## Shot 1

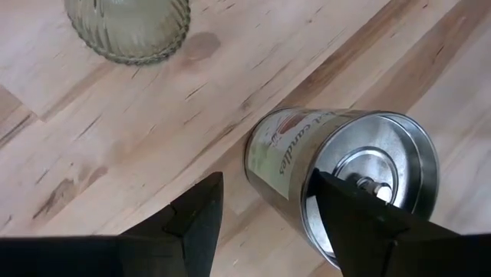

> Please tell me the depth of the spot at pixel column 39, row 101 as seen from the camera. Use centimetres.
13.9 centimetres
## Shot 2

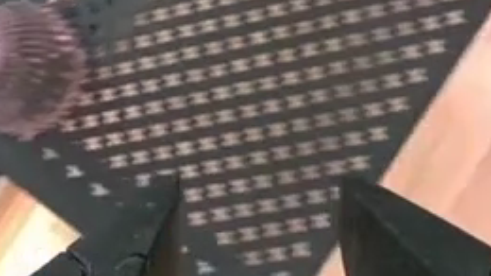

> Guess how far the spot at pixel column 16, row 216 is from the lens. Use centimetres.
45.0 centimetres
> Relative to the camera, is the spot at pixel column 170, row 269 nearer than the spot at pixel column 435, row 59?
yes
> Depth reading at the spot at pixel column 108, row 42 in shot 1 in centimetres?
14.2 centimetres
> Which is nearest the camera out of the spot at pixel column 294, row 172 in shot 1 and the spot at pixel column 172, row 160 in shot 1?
the spot at pixel column 294, row 172 in shot 1
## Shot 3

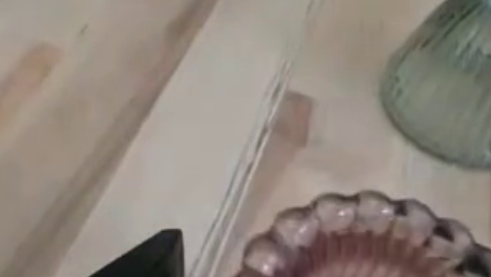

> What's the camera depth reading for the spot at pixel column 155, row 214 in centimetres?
18.3 centimetres
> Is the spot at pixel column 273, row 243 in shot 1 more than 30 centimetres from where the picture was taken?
no
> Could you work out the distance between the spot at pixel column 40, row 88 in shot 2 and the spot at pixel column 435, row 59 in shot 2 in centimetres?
18.4 centimetres
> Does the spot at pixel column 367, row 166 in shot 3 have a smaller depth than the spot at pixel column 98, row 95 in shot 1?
no
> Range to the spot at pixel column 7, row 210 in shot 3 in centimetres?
18.1 centimetres
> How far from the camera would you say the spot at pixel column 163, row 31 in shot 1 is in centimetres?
14.8 centimetres
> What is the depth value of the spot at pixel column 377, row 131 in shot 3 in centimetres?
21.0 centimetres
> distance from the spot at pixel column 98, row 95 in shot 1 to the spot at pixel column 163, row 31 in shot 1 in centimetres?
5.4 centimetres
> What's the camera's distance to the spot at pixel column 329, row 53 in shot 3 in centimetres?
23.7 centimetres
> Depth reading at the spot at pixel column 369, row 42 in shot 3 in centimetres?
24.3 centimetres
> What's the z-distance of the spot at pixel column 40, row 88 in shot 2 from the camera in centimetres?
27.6 centimetres
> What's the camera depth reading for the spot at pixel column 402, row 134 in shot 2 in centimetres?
28.9 centimetres
